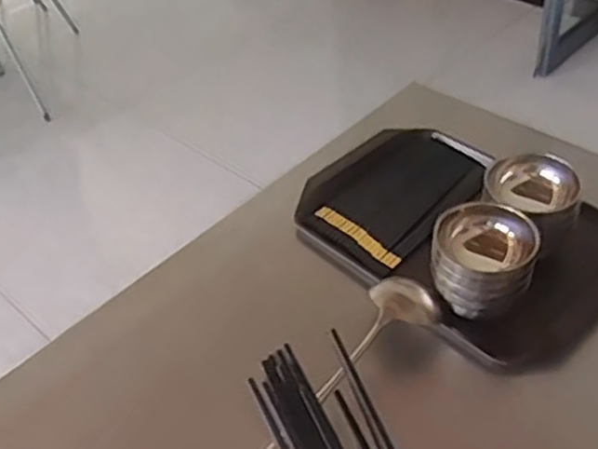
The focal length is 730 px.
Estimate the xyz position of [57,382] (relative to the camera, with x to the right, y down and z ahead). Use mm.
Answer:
(-315, 205, 964)

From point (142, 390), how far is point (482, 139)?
2.002 ft

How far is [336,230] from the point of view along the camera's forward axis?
1.00 metres

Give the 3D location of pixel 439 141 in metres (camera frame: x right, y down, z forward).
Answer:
(0.215, -0.128, 1.120)

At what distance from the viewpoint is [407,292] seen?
2.866ft

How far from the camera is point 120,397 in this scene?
990mm

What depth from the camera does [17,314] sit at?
78.03 inches

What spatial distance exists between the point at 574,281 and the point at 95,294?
1476 mm

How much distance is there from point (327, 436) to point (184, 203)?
1.98m

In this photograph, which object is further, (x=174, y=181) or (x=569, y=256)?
(x=174, y=181)

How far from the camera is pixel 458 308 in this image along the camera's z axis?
0.85m

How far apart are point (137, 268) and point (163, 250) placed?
0.299 ft

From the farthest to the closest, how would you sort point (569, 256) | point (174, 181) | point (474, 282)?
point (174, 181)
point (569, 256)
point (474, 282)

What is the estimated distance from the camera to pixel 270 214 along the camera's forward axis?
3.457ft

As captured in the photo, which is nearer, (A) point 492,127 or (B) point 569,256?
(B) point 569,256

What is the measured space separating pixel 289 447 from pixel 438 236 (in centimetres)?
50.9

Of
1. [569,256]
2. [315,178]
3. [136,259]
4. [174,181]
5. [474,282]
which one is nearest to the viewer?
[474,282]

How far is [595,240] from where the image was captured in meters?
0.91

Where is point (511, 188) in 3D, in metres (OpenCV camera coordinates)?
(0.267, -0.045, 0.918)

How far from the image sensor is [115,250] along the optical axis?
2.31 metres

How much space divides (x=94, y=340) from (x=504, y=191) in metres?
0.57

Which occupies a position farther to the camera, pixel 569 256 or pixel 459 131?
pixel 459 131

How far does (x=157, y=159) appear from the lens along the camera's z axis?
8.676ft
